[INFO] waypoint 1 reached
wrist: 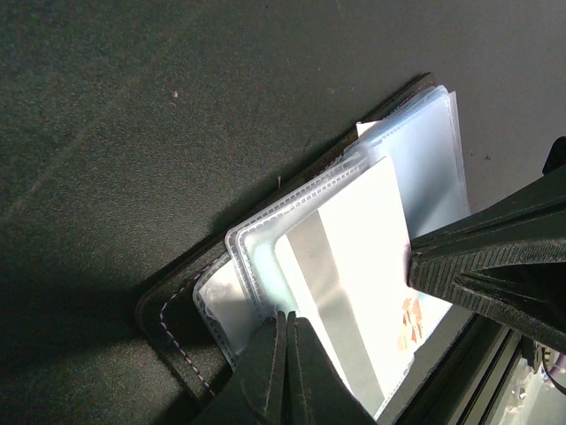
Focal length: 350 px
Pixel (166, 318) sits 7.7 cm from the camera.
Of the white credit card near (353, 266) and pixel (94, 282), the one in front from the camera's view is pixel (94, 282).
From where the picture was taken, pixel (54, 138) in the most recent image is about 6.2 cm away.
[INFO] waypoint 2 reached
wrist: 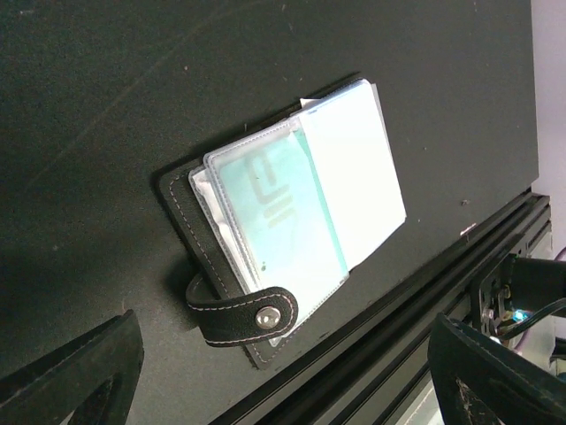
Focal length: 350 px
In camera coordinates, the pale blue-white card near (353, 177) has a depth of 19.9 cm.
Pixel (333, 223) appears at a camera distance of 18.7 cm.
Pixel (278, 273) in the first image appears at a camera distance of 9.3 cm.
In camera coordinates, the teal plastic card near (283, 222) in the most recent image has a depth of 16.4 cm.
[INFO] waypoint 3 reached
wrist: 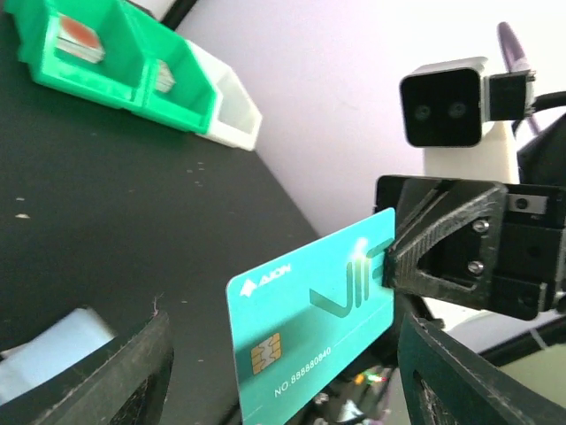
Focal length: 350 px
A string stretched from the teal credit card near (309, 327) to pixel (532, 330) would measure 64.9 cm.
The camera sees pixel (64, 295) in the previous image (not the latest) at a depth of 11.2 cm.
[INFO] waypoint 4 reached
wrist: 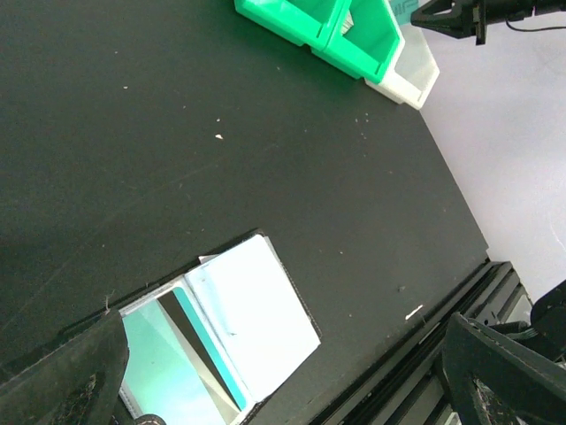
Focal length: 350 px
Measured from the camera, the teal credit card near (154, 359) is 18.9 cm away.
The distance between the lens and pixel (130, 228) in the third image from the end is 12.6 cm.
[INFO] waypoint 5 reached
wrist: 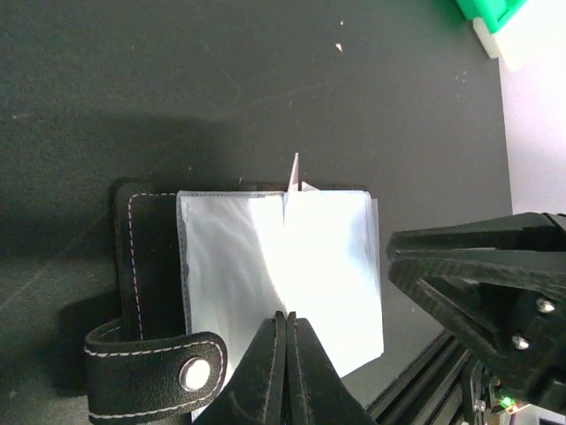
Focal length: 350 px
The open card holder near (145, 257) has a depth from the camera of 11.3 cm.
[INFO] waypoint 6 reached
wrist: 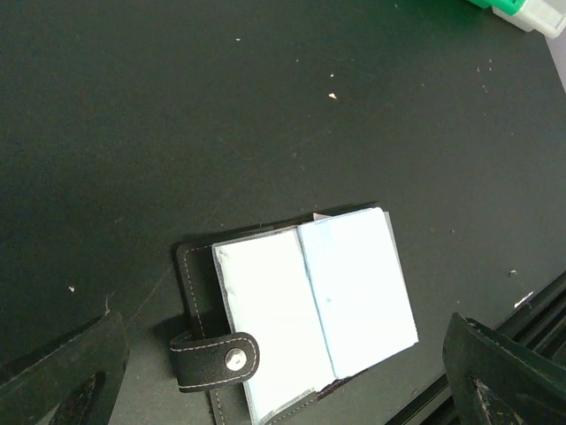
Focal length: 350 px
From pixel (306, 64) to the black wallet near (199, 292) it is 17.6 cm.
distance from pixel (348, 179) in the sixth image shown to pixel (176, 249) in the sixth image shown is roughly 13.2 cm
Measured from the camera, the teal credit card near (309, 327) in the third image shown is 10.7 cm away.
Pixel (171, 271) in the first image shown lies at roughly 7.9 cm from the camera.
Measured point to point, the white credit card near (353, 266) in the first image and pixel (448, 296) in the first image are 4.5 cm apart.
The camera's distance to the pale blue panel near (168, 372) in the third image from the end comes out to 19.1 cm.
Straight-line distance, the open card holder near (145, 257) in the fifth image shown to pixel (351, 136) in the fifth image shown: 14.7 cm.
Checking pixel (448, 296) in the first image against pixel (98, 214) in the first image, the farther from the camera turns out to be pixel (448, 296) in the first image.
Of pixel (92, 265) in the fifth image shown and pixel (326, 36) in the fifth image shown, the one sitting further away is pixel (326, 36) in the fifth image shown.
